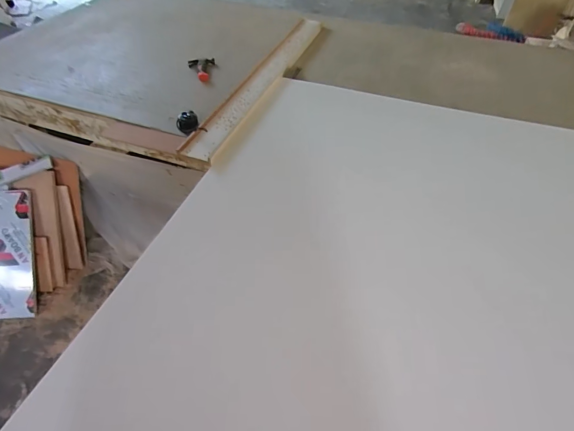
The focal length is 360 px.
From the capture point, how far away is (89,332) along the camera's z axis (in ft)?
2.202

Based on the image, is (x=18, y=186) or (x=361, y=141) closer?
(x=361, y=141)

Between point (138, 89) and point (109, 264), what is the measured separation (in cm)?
84.7

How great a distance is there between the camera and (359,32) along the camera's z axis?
1.640 m

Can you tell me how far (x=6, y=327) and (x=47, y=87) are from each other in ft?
3.223

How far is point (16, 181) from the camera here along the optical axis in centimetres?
143.6

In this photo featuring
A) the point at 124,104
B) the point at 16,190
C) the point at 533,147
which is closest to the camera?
the point at 533,147

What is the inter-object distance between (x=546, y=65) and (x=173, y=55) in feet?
4.955

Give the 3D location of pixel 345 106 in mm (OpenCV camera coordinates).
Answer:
(181, -335, 1094)

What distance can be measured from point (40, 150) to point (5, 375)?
0.878 metres

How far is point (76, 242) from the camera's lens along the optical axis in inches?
61.08

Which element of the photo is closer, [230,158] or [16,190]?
[230,158]

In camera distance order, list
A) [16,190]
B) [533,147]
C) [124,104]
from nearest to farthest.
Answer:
[533,147] < [124,104] < [16,190]

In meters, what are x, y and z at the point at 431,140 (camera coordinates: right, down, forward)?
(0.440, -0.227, 1.082)

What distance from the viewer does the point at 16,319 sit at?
145.1cm

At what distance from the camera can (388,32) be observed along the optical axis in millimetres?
1641

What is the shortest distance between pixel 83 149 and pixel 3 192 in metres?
0.382

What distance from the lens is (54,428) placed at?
556 millimetres

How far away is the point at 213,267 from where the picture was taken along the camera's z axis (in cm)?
89.1

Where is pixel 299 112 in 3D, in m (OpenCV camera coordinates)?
(0.039, -0.324, 1.121)

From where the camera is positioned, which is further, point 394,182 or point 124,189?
point 124,189

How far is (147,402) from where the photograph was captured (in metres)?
0.605

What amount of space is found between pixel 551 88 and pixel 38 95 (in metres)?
1.842
